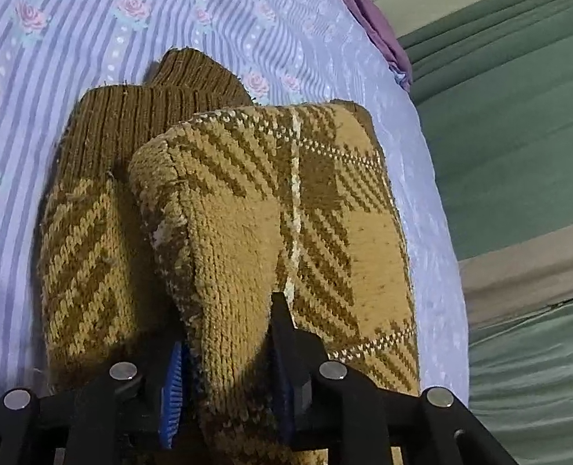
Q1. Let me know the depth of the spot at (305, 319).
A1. 12.6 cm

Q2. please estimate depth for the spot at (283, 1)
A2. 34.7 cm

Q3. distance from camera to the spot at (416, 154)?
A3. 74.5 cm

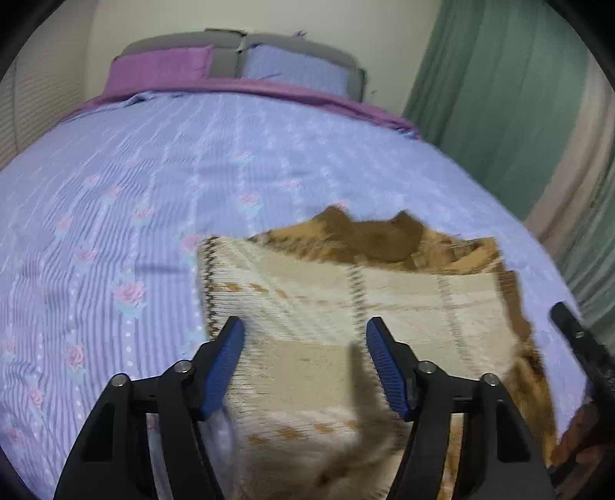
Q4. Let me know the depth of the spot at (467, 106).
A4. 110.7 cm

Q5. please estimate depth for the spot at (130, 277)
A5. 14.0 cm

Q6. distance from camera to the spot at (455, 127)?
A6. 126.8 cm

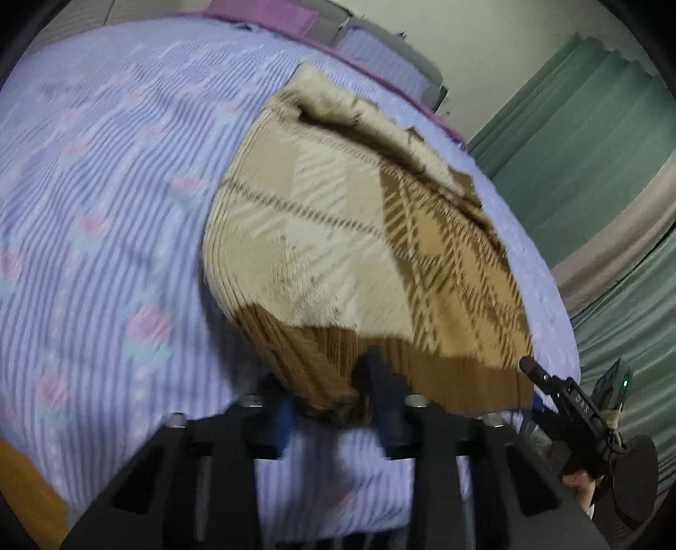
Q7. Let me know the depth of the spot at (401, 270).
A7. 18.0 cm

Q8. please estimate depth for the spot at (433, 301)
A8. 18.5 cm

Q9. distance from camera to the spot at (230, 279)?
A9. 10.8 cm

